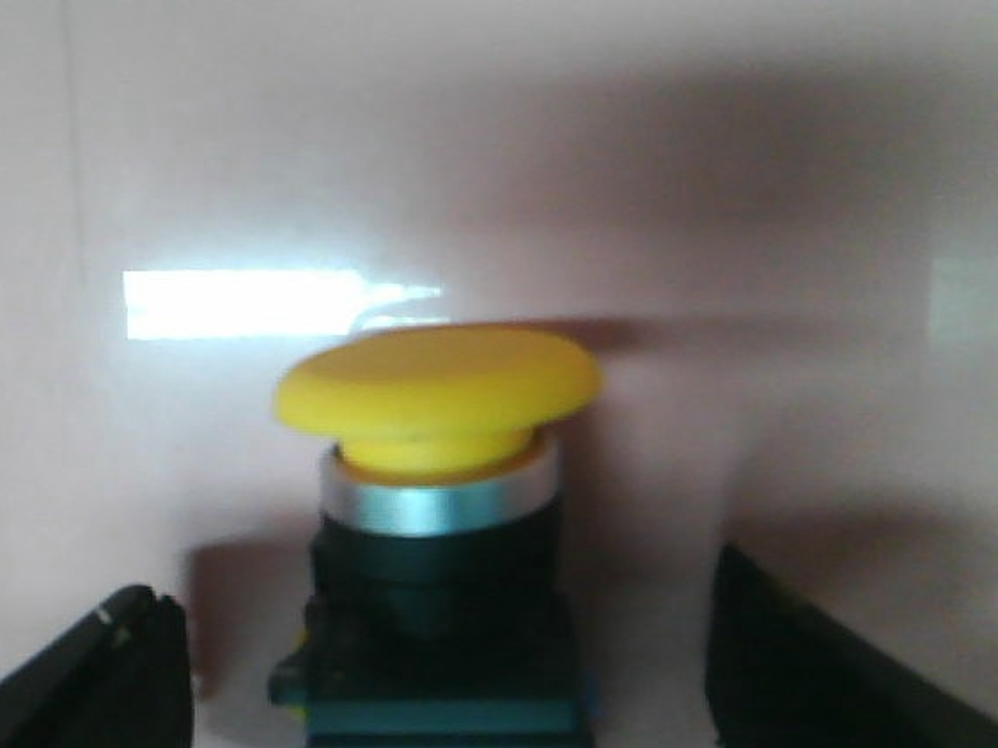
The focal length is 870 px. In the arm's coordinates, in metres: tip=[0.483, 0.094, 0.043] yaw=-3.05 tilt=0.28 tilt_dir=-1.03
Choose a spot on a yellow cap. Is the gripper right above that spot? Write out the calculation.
Yellow cap: pixel (424, 403)
Where the gripper would land: (447, 644)
Offset right in the image ≈ 0.001 m
Offset up in the image ≈ 0.035 m
Image right, in the arm's axes = (cos(yaw), sin(yaw)) = (cos(-3.05), sin(-3.05)) = (-0.996, -0.091)
Image up, in the arm's axes = (-sin(yaw), cos(yaw)) = (0.091, -0.996)
Move = offset right × image right + offset up × image up = 0.001 × (-0.996, -0.091) + 0.035 × (0.091, -0.996) = (0.002, -0.035) m
Target = tip + move = (0.483, 0.094) + (0.002, -0.035) = (0.485, 0.059) m
Length of the move = √(0.002² + (-0.035)²) = 0.035 m
Lined up (within 0.02 m)? 0.035 ≥ 0.02, so no
